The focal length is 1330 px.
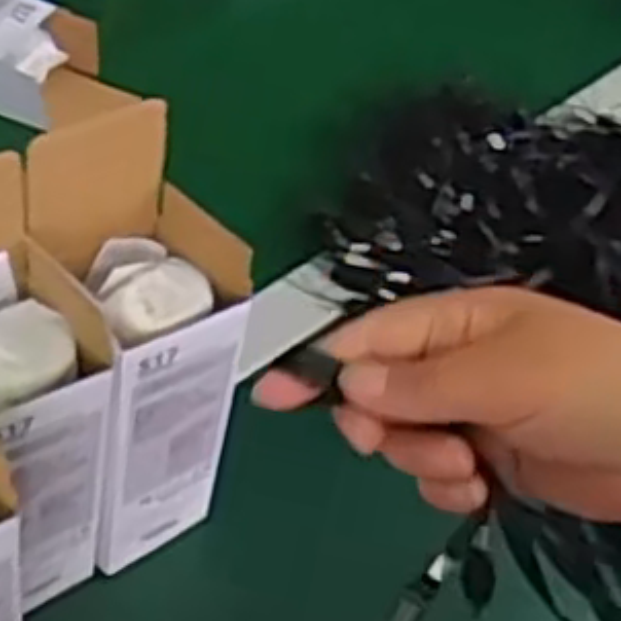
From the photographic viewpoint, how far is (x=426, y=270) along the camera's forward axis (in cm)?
79.8

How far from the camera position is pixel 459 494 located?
445 mm

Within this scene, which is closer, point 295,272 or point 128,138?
point 128,138

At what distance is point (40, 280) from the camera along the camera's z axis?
529 millimetres

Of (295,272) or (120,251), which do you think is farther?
(295,272)

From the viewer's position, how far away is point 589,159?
861 mm

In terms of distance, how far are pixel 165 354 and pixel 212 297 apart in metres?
0.03

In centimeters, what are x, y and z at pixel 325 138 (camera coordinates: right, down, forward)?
(1.0, -11.1, 86.1)

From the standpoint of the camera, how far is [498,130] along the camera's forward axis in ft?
2.85

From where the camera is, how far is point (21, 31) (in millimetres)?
833

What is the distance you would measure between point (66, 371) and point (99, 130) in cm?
9.7

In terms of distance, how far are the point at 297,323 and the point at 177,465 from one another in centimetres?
17.9

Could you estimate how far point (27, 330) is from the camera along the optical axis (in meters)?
0.52

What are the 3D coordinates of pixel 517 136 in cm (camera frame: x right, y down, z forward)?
(13.1, -11.2, 86.3)

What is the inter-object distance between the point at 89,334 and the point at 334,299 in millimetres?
281

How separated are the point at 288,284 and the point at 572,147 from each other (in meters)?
0.21

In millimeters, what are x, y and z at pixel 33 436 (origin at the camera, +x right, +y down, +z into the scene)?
(-109, 50, 519)

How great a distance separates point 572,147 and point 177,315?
39.6 cm

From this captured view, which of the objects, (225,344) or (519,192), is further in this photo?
(519,192)

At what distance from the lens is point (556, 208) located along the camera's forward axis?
0.86 metres

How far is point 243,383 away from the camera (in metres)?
0.74
